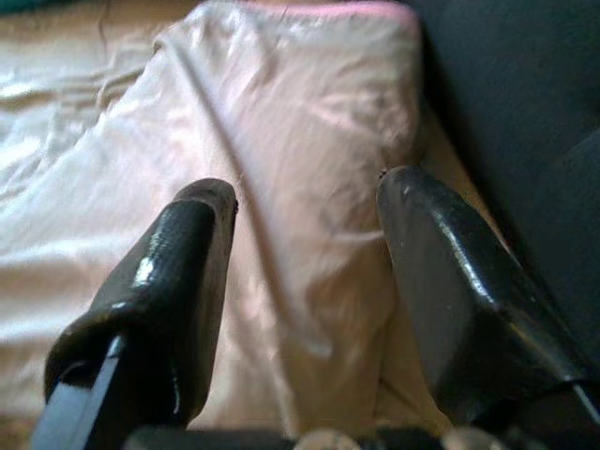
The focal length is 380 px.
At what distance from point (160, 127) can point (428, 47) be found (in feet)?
1.215

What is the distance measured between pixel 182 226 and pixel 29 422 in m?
0.258

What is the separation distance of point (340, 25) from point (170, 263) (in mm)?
489

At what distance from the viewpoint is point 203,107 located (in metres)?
0.402

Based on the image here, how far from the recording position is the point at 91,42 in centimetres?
70.1

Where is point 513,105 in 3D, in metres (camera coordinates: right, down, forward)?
(0.209, -0.113, 0.363)

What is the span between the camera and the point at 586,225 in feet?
0.989

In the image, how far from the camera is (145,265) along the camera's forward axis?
0.060 m

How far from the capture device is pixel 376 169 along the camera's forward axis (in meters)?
0.330

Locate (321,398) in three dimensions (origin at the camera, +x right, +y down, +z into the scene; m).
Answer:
(0.014, 0.106, 0.225)

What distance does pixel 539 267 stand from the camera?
14.42 inches

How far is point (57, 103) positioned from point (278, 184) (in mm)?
500

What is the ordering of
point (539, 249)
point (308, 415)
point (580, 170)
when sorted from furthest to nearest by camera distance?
point (539, 249)
point (580, 170)
point (308, 415)

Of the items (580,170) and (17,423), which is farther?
(580,170)

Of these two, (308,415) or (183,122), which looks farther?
(183,122)

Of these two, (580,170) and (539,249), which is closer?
(580,170)

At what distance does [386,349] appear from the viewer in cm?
32.9

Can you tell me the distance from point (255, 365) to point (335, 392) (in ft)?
0.179

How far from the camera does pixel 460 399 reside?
65 mm

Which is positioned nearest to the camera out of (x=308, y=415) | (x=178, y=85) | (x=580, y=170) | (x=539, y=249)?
(x=308, y=415)

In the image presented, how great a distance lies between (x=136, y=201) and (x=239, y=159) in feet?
0.315

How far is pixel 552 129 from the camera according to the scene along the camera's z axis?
319 millimetres

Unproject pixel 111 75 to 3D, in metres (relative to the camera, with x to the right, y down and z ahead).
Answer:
(-0.319, -0.249, 0.640)
